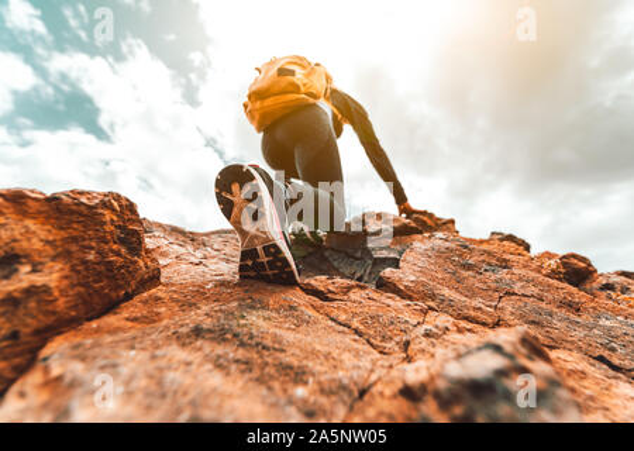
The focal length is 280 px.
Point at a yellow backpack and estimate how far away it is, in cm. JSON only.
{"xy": [285, 89], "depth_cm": 92.6}
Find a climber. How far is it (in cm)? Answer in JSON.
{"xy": [297, 157], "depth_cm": 94.8}
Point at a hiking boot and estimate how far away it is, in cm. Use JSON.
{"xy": [255, 224], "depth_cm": 60.0}
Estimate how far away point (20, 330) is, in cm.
37.2
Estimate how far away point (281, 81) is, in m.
0.916
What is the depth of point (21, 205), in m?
0.432
